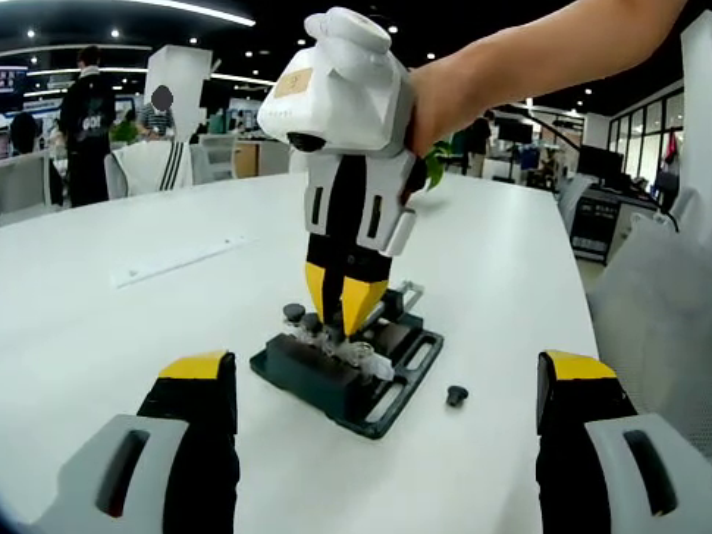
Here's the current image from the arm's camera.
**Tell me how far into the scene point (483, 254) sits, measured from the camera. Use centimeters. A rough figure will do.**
approximately 57 cm

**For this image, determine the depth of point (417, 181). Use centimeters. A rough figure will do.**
approximately 19 cm

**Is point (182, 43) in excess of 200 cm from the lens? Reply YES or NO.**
YES

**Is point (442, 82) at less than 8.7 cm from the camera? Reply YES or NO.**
NO

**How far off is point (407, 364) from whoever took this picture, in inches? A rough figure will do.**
approximately 11 in

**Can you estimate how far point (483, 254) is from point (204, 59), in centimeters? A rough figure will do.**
approximately 631 cm

